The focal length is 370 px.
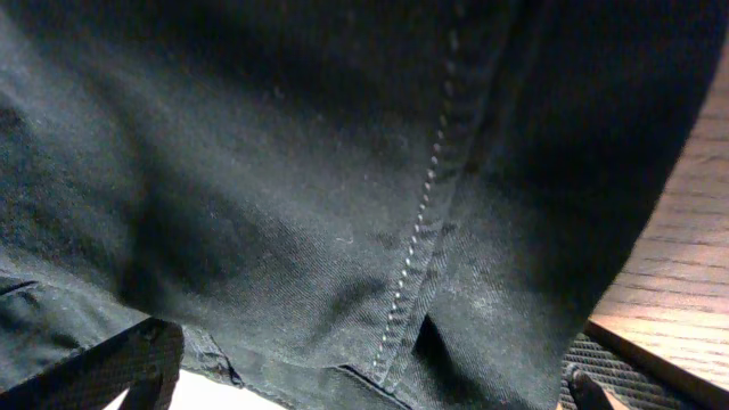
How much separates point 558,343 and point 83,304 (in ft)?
0.483

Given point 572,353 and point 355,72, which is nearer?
point 355,72

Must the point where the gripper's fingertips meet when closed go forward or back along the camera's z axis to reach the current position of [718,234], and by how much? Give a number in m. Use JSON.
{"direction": "back", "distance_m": 0.028}

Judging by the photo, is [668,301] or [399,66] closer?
[399,66]

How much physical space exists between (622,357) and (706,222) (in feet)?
0.095

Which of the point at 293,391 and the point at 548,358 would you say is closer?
the point at 548,358

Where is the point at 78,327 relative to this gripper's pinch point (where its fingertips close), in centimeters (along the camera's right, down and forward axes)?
(-10.4, 1.1, 3.9)

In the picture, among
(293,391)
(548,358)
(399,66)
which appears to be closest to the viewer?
(399,66)

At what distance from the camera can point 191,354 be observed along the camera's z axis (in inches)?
5.04

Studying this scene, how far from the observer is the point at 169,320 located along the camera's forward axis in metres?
0.090

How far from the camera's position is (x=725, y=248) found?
6.9 centimetres

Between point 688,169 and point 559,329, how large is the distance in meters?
0.037

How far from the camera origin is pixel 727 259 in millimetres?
70

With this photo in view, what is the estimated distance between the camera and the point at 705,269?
0.073m

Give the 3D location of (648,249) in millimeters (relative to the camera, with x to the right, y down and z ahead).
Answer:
(57, 9, 72)

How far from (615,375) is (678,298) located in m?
0.026

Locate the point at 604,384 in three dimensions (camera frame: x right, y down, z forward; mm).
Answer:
(47, 35, 71)

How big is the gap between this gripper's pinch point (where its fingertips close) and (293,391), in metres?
0.044

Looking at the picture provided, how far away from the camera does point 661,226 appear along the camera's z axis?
6.8 cm

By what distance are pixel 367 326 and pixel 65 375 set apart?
0.057 metres

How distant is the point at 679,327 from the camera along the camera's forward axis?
0.084m

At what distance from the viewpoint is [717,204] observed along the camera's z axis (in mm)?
64

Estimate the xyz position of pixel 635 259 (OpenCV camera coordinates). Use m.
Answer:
(0.056, 0.011, 0.074)

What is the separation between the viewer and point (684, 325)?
0.274 ft

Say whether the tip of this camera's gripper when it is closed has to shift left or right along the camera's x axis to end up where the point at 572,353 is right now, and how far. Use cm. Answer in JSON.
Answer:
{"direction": "right", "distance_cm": 4.5}

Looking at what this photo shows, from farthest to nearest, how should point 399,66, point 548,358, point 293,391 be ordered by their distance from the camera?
1. point 293,391
2. point 548,358
3. point 399,66
